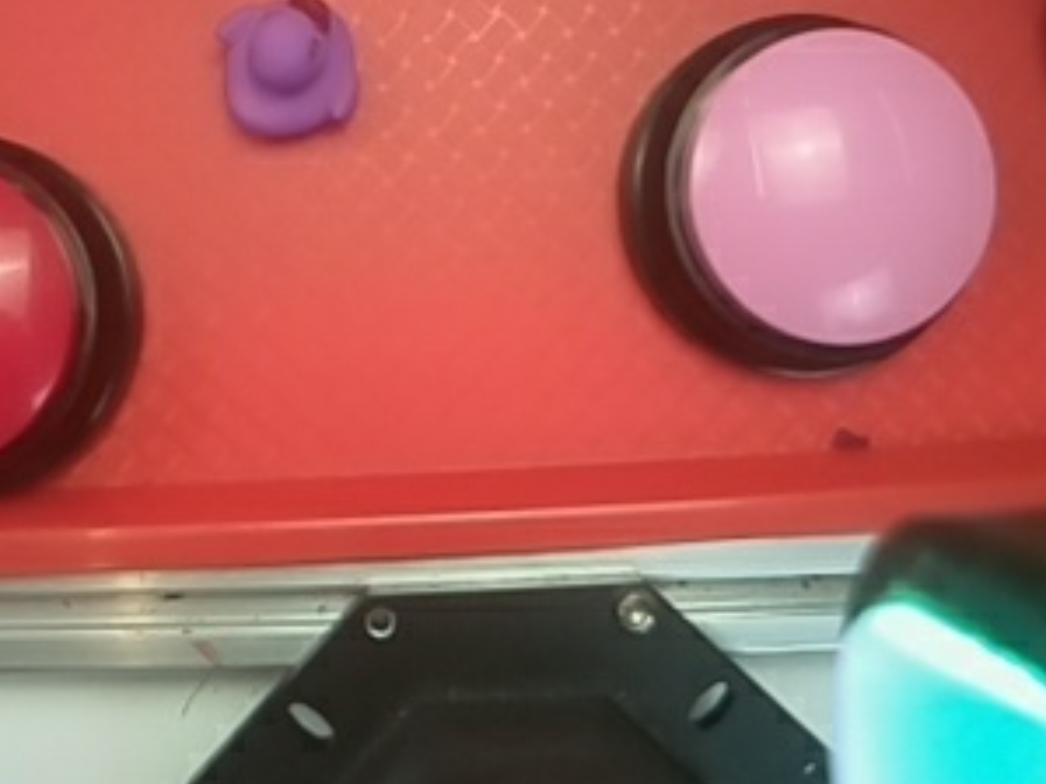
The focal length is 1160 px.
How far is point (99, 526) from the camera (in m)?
0.278
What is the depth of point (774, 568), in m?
0.289
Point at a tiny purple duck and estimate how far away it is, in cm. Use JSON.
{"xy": [295, 64], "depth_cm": 27.9}
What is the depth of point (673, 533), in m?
0.278
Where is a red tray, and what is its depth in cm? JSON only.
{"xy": [411, 355], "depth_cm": 29.0}
